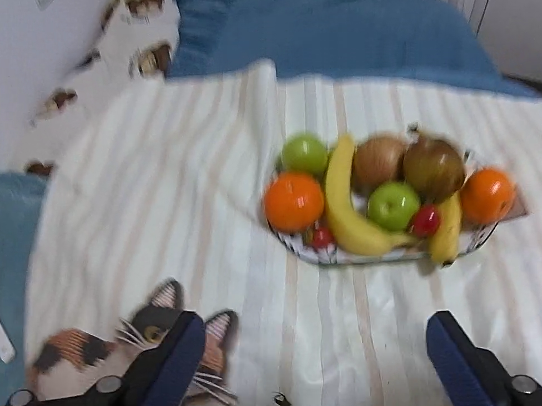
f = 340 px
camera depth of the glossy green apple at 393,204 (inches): 12.8
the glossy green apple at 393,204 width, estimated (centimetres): 4.6
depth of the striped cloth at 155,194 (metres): 0.357
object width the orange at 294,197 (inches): 2.5
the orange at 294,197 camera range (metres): 0.336
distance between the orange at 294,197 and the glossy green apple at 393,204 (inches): 3.9
